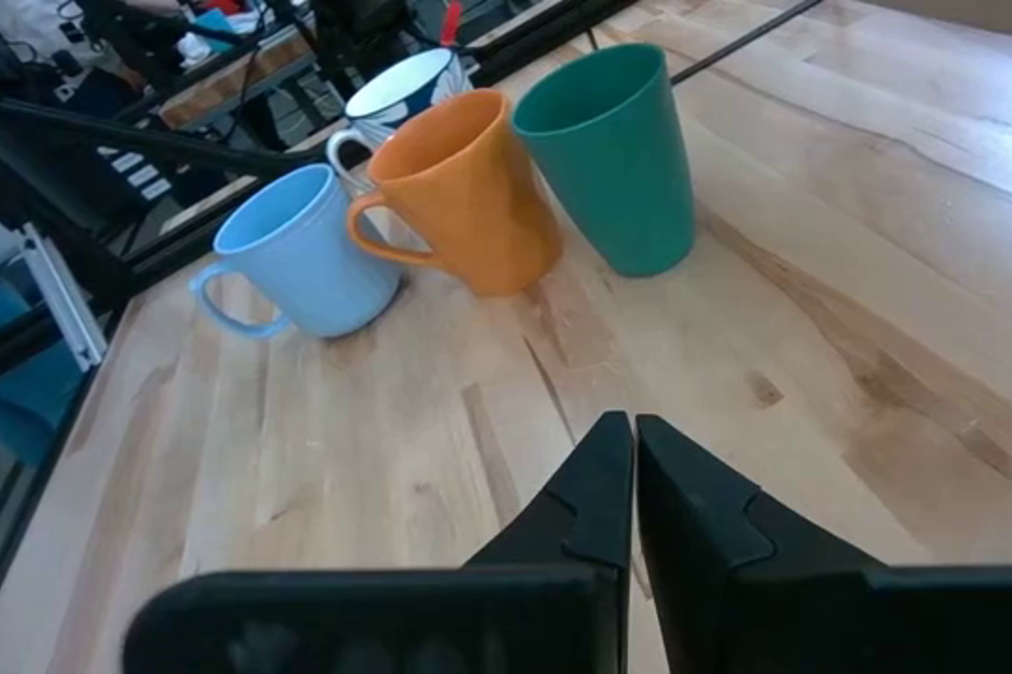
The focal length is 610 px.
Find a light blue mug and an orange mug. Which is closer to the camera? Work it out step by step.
Light blue mug: at (283, 244), depth ≈ 35.8 cm
Orange mug: at (450, 167), depth ≈ 31.1 cm
Depths: 31.1 < 35.8
Closer to the camera: orange mug
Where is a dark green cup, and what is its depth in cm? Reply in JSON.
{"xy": [593, 124], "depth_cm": 26.5}
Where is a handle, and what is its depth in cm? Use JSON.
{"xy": [263, 330], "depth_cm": 42.3}
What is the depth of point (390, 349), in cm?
39.1
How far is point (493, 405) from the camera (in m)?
0.321
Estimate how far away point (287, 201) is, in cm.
41.5
